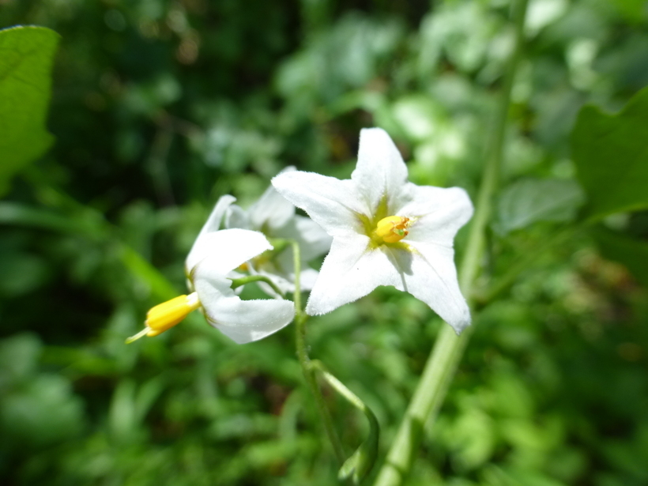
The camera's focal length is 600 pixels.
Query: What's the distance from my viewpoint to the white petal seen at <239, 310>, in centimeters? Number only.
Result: 5.7
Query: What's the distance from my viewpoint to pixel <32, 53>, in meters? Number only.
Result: 0.061
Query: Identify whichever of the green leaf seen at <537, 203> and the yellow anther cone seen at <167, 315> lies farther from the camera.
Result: green leaf
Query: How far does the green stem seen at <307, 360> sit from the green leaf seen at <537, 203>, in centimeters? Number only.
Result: 4.4
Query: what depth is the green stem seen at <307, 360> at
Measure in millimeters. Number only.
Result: 58
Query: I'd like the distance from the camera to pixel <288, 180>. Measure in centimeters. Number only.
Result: 5.9
